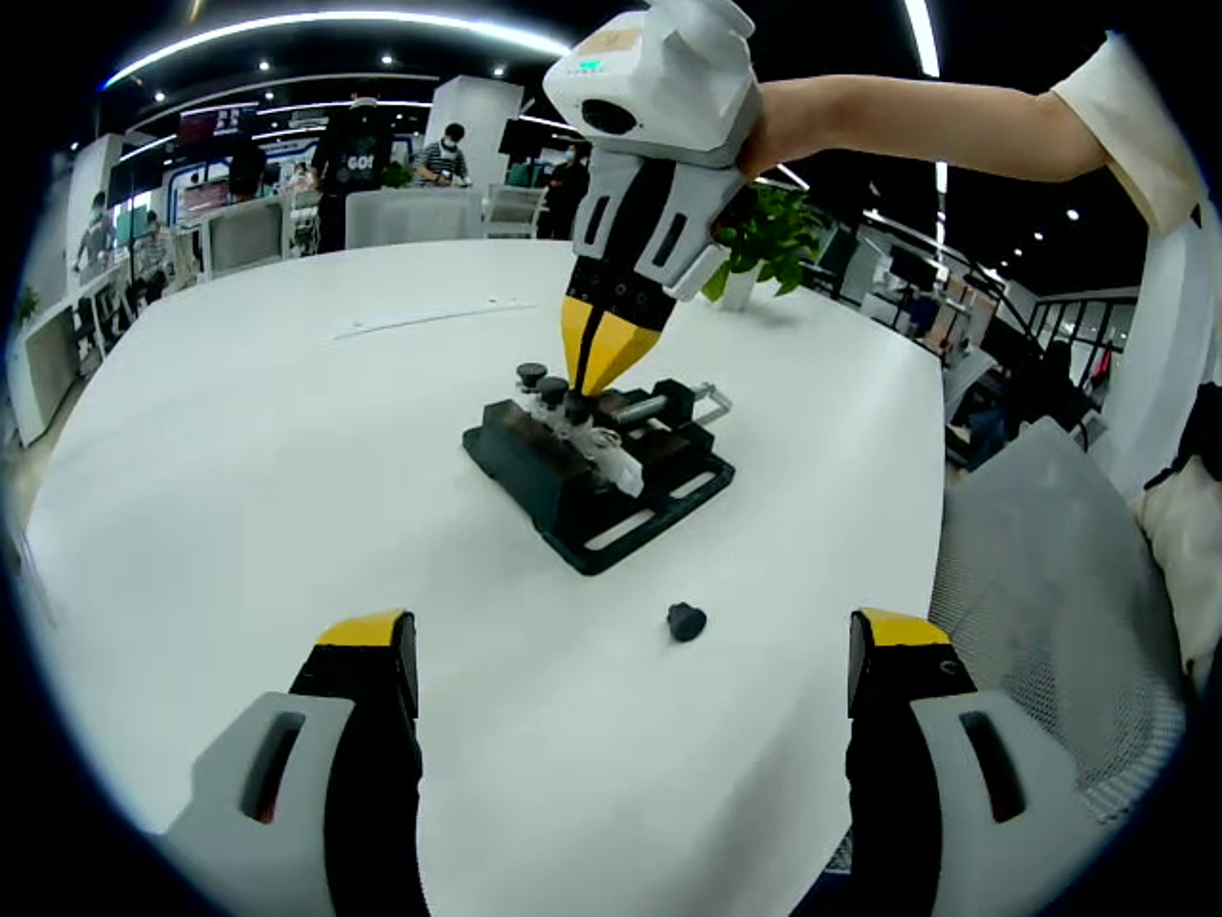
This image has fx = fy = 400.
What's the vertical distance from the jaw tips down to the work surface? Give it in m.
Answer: About 0.058 m.
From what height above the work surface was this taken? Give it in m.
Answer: About 0.169 m.
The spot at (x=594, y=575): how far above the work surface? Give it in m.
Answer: About 0.000 m.
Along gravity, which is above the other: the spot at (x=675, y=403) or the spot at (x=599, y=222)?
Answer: The spot at (x=599, y=222).
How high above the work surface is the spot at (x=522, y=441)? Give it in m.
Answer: About 0.042 m.
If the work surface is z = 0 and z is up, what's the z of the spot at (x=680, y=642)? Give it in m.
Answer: About 0.000 m.
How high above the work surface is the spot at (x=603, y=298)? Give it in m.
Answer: About 0.120 m.
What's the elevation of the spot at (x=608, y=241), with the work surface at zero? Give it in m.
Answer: About 0.148 m.
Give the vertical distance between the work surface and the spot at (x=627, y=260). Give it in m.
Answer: About 0.141 m.
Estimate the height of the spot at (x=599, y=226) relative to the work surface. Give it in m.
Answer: About 0.154 m.
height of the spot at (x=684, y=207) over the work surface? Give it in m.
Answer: About 0.172 m.
